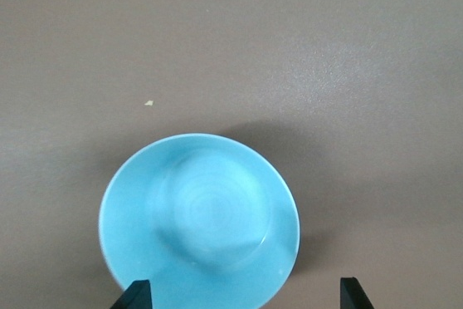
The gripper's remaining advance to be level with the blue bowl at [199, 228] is 7.7 cm.
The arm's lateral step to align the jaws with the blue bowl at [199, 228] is 3.9 cm to the left.
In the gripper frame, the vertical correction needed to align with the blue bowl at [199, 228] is 0.7 cm up.
